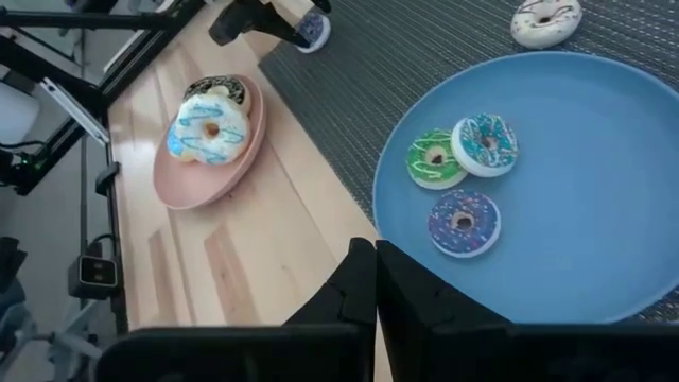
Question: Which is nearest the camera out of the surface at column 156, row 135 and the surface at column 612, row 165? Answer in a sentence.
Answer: The nearer one is the surface at column 612, row 165.

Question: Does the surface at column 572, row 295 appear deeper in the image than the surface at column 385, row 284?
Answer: Yes.

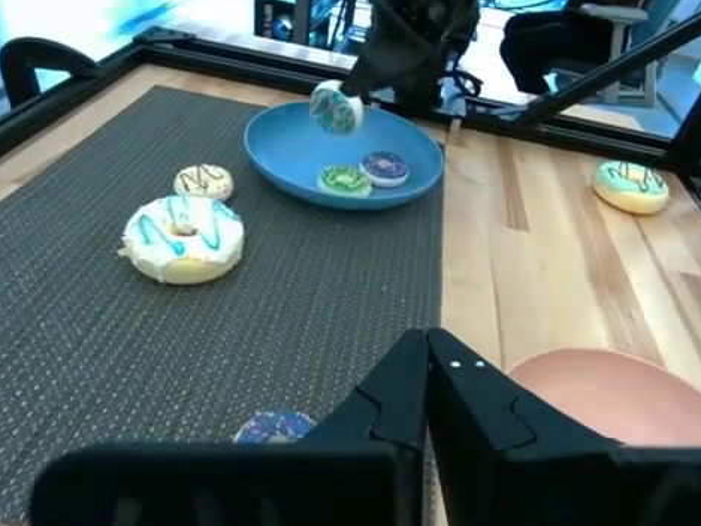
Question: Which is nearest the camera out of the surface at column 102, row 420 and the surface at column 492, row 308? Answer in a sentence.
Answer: The nearer one is the surface at column 102, row 420.

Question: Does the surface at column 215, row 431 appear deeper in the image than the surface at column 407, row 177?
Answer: No.

